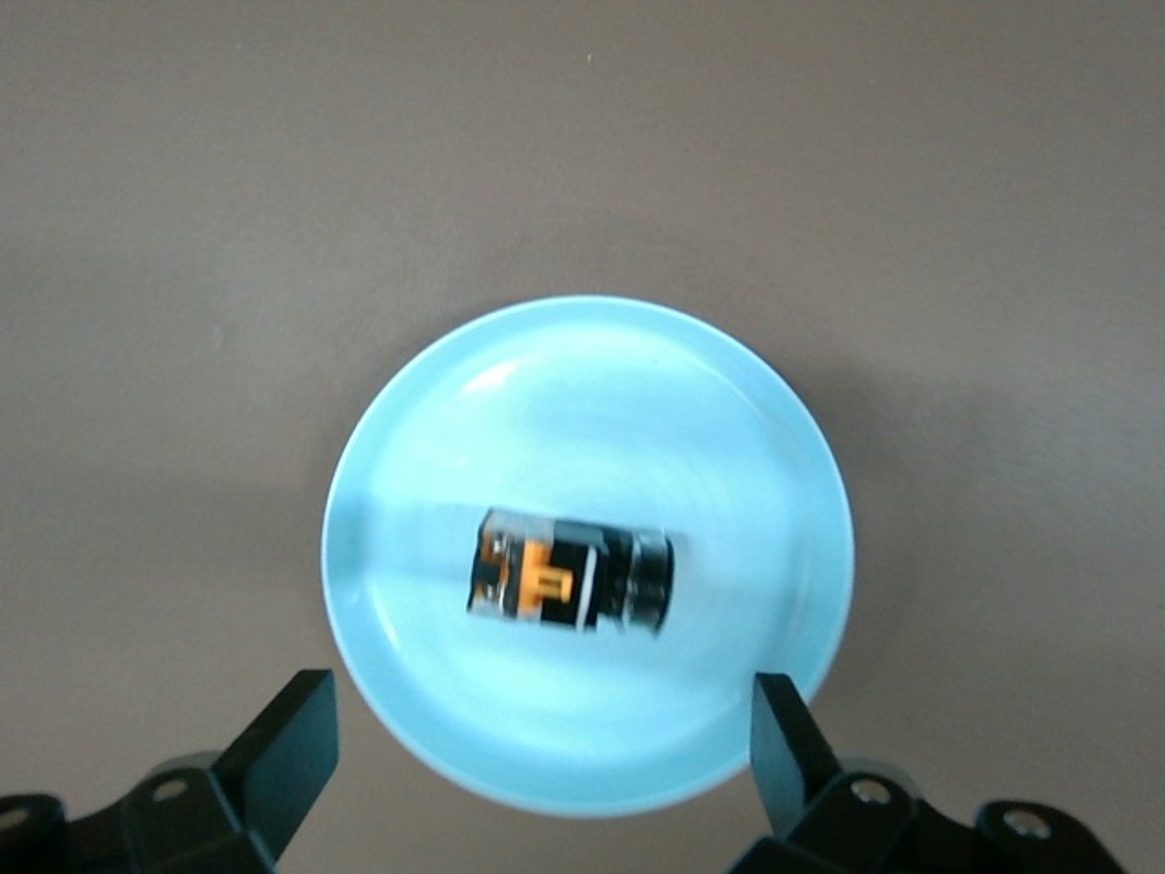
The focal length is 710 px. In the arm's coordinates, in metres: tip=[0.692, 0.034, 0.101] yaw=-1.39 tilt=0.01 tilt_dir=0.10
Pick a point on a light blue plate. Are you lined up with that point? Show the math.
Light blue plate: pixel (601, 390)
Spot straight below the gripper: (557, 617)
Gap right in the picture: about 0.017 m
Gap up in the picture: about 0.074 m
Picture right, in the arm's axes = (cos(yaw), sin(yaw)) = (cos(-1.39), sin(-1.39)) = (0.180, -0.984)
Picture up, in the arm's axes = (-sin(yaw), cos(yaw)) = (0.984, 0.180)
Move = gap right * picture right + gap up * picture up = 0.017 * (0.180, -0.984) + 0.074 * (0.984, 0.180) = (0.076, -0.003) m
Goal = tip + move = (0.692, 0.034) + (0.076, -0.003) = (0.768, 0.031) m
Distance to move = sqrt(0.076^2 + (-0.003)^2) = 0.076 m
Lined up (within 0.02 m)? 0.076 >= 0.02, so no
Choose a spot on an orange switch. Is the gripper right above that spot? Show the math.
Orange switch: pixel (574, 574)
Spot straight below the gripper: (557, 617)
Gap right in the picture: about 0.007 m
Gap up in the picture: about 0.014 m
Picture right, in the arm's axes = (cos(yaw), sin(yaw)) = (cos(-1.39), sin(-1.39)) = (0.180, -0.984)
Picture up, in the arm's axes = (-sin(yaw), cos(yaw)) = (0.984, 0.180)
Move = gap right * picture right + gap up * picture up = 0.007 * (0.180, -0.984) + 0.014 * (0.984, 0.180) = (0.015, -0.004) m
Goal = tip + move = (0.692, 0.034) + (0.015, -0.004) = (0.707, 0.030) m
Distance to move = sqrt(0.015^2 + (-0.004)^2) = 0.016 m
Lined up (within 0.02 m)? 0.016 < 0.02, so yes
